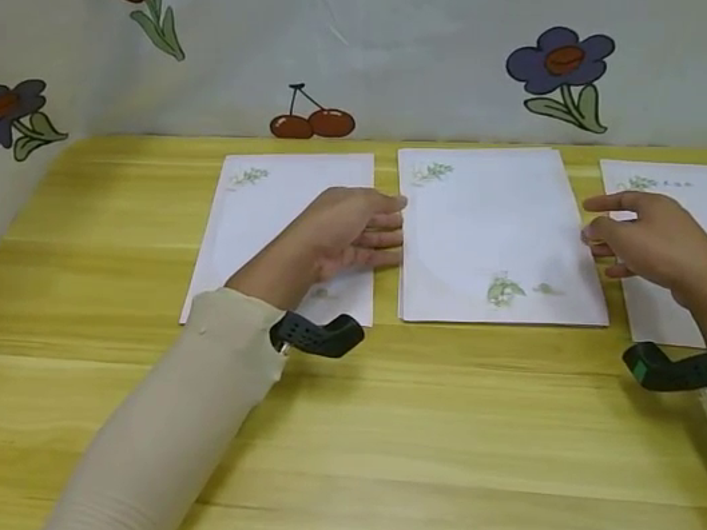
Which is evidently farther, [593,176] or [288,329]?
[593,176]

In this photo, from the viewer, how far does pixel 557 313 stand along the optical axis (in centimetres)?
54.0

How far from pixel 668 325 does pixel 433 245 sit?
20.9 centimetres

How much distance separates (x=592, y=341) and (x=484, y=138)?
28.5 cm

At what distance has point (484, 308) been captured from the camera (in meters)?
0.55

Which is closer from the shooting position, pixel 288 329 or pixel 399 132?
pixel 288 329

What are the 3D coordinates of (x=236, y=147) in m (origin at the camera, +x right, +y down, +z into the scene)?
(-0.137, -0.152, 0.717)

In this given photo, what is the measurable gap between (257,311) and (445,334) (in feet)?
0.57

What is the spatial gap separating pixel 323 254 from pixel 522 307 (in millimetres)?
182

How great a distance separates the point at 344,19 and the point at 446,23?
0.10 m

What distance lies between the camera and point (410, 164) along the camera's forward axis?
0.68 metres

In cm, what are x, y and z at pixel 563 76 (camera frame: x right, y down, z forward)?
(20.8, -20.7, 60.4)

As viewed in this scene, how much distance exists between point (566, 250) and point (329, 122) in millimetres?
298

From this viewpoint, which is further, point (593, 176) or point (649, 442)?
point (593, 176)

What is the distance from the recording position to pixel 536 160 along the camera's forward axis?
0.67 metres

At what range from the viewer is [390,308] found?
55.7 centimetres

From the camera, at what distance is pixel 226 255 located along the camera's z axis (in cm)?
60.2

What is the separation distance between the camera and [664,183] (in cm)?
64.2

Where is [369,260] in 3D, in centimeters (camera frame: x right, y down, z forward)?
(1.5, -0.5, 57.0)

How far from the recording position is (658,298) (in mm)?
547

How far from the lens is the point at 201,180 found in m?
0.68

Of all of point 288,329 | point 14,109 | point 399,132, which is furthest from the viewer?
point 399,132

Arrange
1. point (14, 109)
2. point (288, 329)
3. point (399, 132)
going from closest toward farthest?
point (288, 329) → point (14, 109) → point (399, 132)
